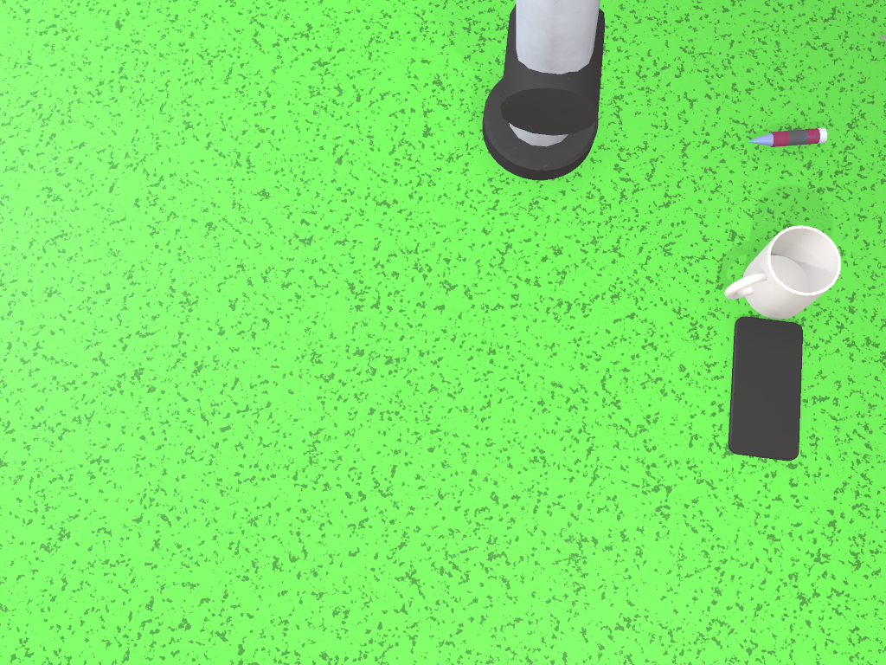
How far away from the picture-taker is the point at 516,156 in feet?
3.737

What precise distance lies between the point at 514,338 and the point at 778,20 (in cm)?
51.2

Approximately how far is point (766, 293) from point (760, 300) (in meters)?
0.021

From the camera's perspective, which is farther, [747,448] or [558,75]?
[747,448]

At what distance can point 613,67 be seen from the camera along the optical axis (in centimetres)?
121.0

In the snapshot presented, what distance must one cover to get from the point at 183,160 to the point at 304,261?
187mm

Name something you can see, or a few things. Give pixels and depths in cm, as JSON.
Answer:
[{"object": "mug", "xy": [794, 267], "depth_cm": 114.3}]

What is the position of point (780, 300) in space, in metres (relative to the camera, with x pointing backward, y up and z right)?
(-1.078, 0.033, 0.355)

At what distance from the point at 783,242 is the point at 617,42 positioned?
315 mm

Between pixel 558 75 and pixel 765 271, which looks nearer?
pixel 558 75

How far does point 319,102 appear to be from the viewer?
1.191m

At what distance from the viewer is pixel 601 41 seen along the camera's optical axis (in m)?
1.032

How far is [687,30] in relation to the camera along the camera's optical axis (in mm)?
1225

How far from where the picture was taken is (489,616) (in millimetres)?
1040

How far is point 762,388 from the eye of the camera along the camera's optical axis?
110.1cm

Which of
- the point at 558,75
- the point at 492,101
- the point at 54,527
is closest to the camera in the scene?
the point at 558,75

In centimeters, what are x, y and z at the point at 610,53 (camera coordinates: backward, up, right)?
(-121.5, 33.0, 19.8)

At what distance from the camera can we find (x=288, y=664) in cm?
102.4
